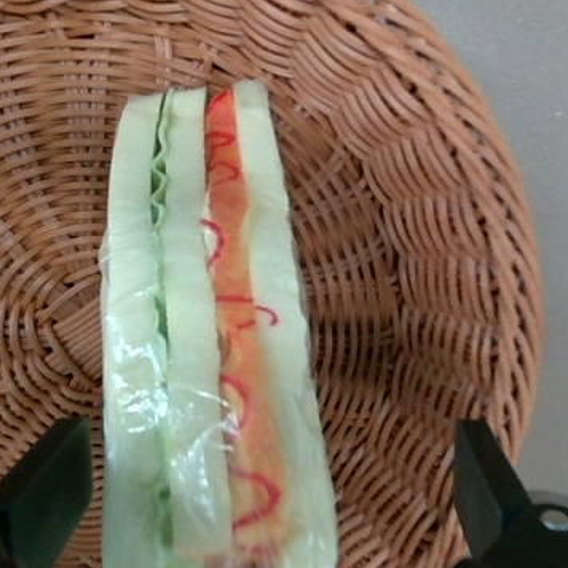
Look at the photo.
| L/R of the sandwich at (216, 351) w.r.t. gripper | left |
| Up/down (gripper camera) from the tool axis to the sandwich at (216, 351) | up |
